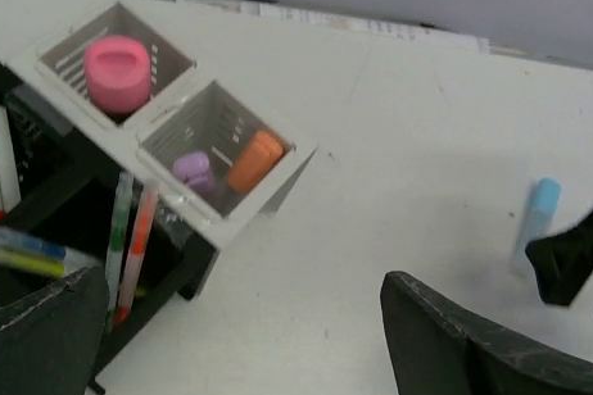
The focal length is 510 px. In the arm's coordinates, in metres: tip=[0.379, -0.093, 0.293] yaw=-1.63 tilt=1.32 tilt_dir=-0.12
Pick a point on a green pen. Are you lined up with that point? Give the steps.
Green pen: pixel (122, 203)
Spot straight below the gripper: (165, 387)
Error right in the image ≈ -0.043 m
Error up in the image ≈ 0.087 m
Image right, in the arm's axes = (cos(yaw), sin(yaw)) = (cos(-1.63), sin(-1.63)) = (-0.059, -0.998)
Image up, in the arm's axes = (-sin(yaw), cos(yaw)) = (0.998, -0.059)
Move = error right × image right + error up × image up = -0.043 × (-0.059, -0.998) + 0.087 × (0.998, -0.059) = (0.089, 0.038) m
Goal = tip + move = (0.379, -0.093) + (0.089, 0.038) = (0.468, -0.055) m
Distance to move = √(0.089² + 0.038²) = 0.097 m
Lined up (within 0.02 m)? 0.097 ≥ 0.02, so no
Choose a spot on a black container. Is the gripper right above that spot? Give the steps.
Black container: pixel (68, 177)
Spot straight below the gripper: (165, 387)
Error right in the image ≈ -0.077 m
Error up in the image ≈ 0.104 m
Image right, in the arm's axes = (cos(yaw), sin(yaw)) = (cos(-1.63), sin(-1.63)) = (-0.059, -0.998)
Image up, in the arm's axes = (-sin(yaw), cos(yaw)) = (0.998, -0.059)
Move = error right × image right + error up × image up = -0.077 × (-0.059, -0.998) + 0.104 × (0.998, -0.059) = (0.108, 0.071) m
Goal = tip + move = (0.379, -0.093) + (0.108, 0.071) = (0.487, -0.022) m
Distance to move = √(0.108² + 0.071²) = 0.129 m
Lined up (within 0.02 m)? 0.129 ≥ 0.02, so no
